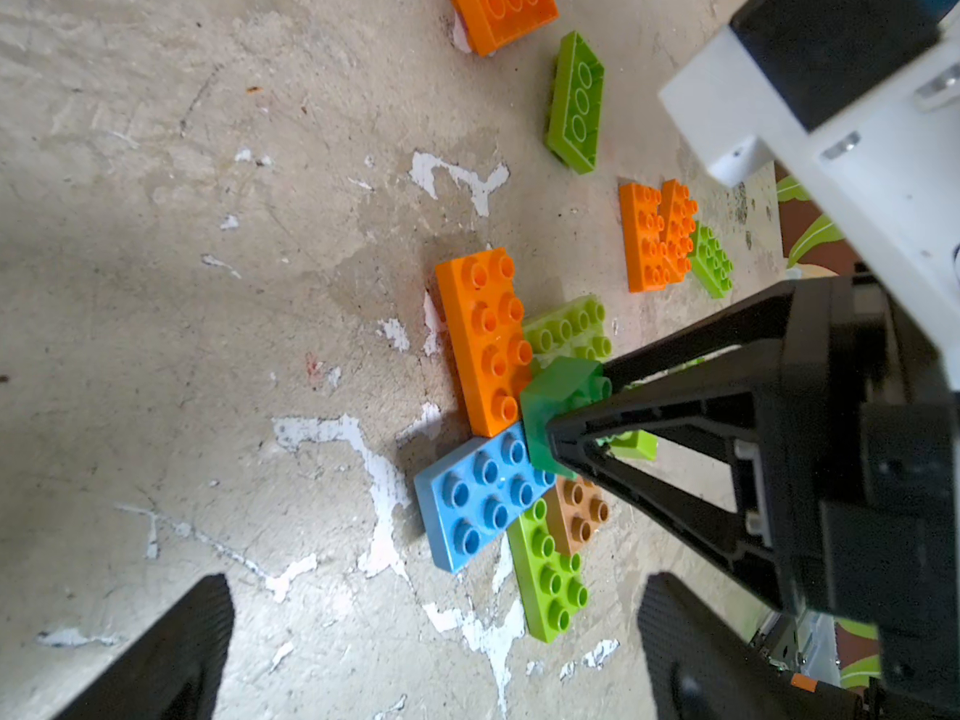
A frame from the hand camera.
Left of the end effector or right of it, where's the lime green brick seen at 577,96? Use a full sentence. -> Relative to the end effector, the lime green brick seen at 577,96 falls on the right.
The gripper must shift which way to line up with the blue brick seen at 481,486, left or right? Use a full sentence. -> Relative to my fingers, the blue brick seen at 481,486 is on my right.
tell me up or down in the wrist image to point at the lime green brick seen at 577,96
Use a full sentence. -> In the gripper's camera frame, the direction toward the lime green brick seen at 577,96 is up.
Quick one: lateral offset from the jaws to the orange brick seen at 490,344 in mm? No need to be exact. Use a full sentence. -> The off-center distance of the orange brick seen at 490,344 from the gripper centerline is 18 millimetres to the right.
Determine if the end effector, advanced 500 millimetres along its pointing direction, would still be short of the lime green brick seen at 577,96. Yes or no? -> No
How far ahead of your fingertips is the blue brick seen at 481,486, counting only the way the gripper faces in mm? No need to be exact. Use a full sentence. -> The forward distance from the fingertips along the gripper's pointing direction to the blue brick seen at 481,486 is 70 millimetres.
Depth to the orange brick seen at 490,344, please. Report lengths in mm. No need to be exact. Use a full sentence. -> In camera coordinates, the orange brick seen at 490,344 has a depth of 183 millimetres.
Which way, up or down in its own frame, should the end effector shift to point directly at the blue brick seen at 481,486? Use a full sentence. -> For pointing at the blue brick seen at 481,486, the required vertical shift in the gripper's frame is down.
